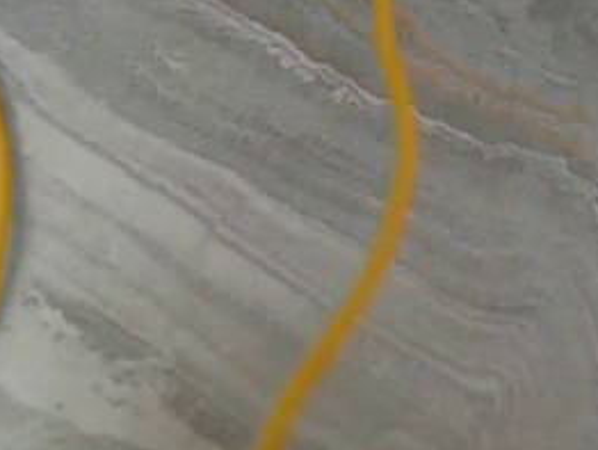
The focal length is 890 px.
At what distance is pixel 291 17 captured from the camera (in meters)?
0.10

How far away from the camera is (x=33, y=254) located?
0.10 meters

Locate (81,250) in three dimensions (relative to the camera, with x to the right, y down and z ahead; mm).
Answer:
(-23, 3, 97)

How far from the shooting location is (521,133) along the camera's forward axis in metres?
0.10

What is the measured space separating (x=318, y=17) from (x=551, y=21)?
0.090 feet

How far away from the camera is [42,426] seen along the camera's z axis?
9.6 cm

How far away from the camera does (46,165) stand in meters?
0.10

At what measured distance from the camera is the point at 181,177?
9.8 cm

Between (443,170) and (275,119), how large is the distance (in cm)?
2.0

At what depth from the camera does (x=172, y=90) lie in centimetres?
9.8

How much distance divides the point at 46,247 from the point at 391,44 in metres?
0.04

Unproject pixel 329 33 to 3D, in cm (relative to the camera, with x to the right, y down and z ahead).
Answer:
(0.4, -2.2, 10.0)

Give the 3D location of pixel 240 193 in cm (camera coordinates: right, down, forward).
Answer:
(-0.6, -0.4, 9.9)

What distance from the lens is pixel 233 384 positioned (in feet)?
0.32

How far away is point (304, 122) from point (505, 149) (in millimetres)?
23

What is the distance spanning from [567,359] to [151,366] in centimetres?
4.7

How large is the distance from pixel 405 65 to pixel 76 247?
0.136ft

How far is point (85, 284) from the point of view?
0.319 ft
